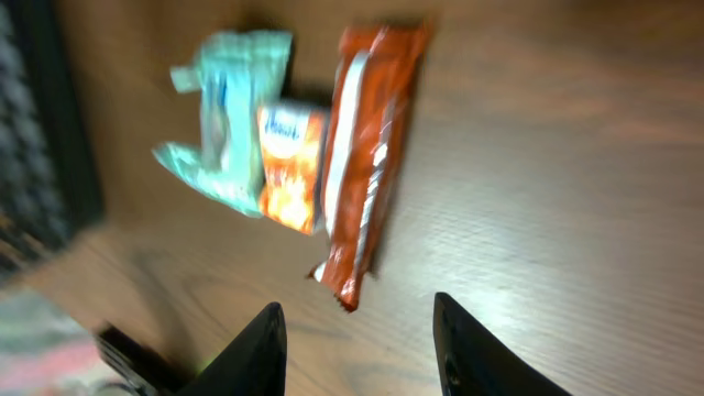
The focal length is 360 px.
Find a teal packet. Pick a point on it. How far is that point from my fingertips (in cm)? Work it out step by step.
Where the fingertips would meet: at (348, 327), depth ≈ 9.5 cm
Teal packet: at (235, 73), depth ≈ 21.2 cm
Forward = object depth - fingertip depth = 21.2 - 9.5 = 11.7 cm
Right of the fingertips ≈ -6.7 cm
Down from the fingertips ≈ -10.9 cm
Total distance = √(forward² + right² + down²) = √(11.7² + (-6.7)² + (-10.9)²) = 17.3 cm
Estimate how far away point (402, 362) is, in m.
0.260
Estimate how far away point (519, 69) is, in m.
0.165
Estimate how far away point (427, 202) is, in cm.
21.0
